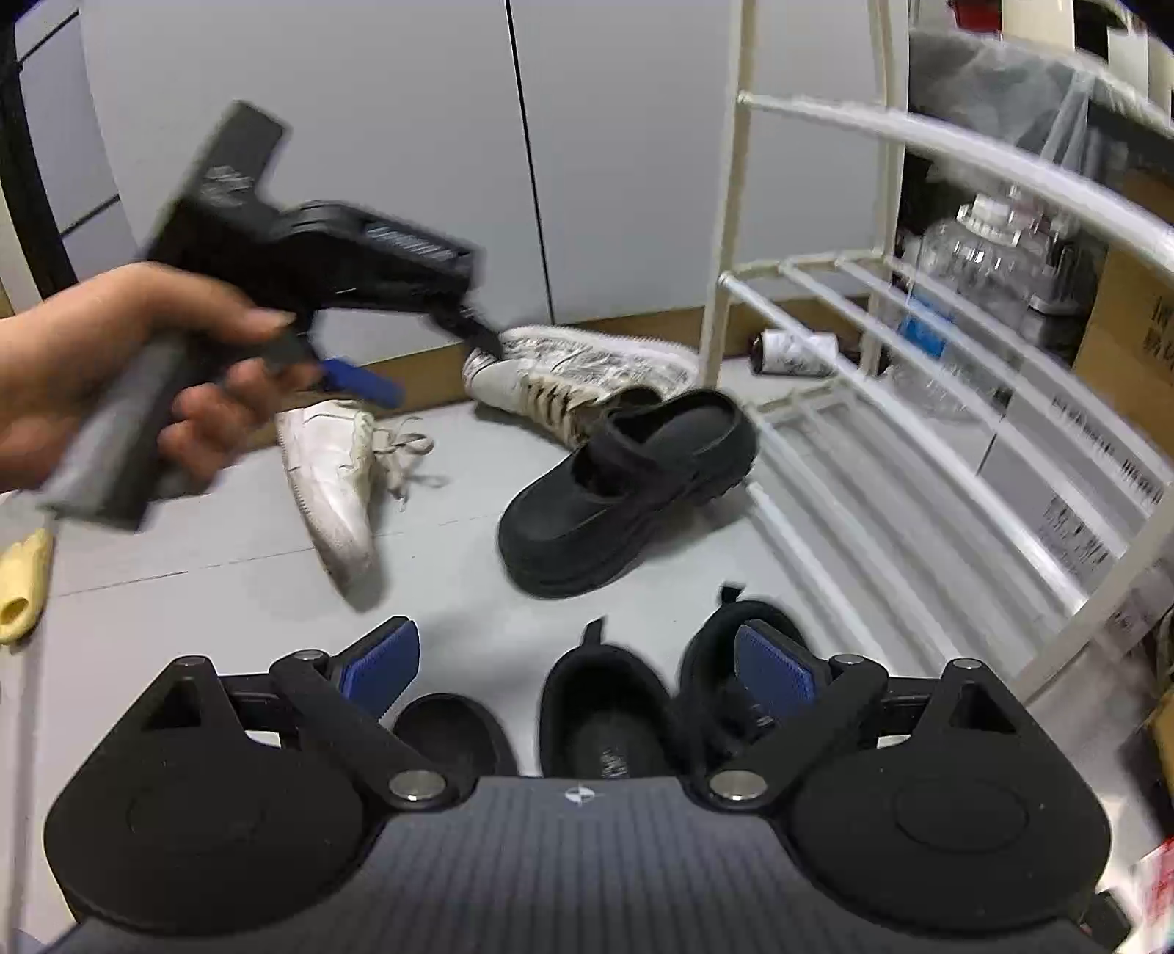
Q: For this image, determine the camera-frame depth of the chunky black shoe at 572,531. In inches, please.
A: ~17.8 inches
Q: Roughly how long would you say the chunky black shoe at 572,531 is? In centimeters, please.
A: ~25.6 centimeters
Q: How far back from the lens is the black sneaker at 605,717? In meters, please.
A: ~0.354 meters
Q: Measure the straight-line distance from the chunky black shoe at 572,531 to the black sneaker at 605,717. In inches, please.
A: ~6.2 inches
